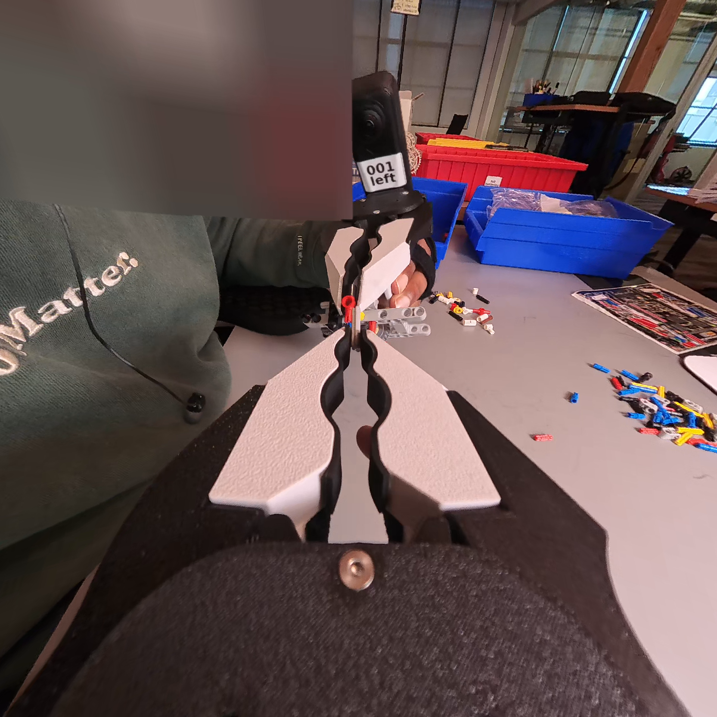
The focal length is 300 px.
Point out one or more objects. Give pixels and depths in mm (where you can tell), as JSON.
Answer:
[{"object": "thin grey axle", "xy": [356, 333]}, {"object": "table", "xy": [543, 349], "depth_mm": 374}]

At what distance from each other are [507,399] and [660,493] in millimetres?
126

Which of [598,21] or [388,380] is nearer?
[388,380]

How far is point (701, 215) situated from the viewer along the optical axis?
1613 millimetres

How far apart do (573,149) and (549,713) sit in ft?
14.254

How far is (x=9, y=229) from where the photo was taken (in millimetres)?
156

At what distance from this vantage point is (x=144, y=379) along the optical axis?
0.205m

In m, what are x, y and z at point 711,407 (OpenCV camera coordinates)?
(0.363, 0.050, 0.309)

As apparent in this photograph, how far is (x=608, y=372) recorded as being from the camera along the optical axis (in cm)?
34.2

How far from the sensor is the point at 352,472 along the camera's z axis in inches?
9.09

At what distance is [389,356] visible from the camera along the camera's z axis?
111mm

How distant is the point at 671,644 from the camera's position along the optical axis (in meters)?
0.164

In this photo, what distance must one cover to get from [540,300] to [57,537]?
1.913 feet

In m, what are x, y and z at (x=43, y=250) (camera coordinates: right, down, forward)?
(-0.175, -0.060, 0.167)

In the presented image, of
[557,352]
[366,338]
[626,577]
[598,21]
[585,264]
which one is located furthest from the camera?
[598,21]

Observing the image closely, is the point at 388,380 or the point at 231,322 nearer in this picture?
the point at 388,380

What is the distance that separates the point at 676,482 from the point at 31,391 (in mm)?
433

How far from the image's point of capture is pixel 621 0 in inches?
170.68
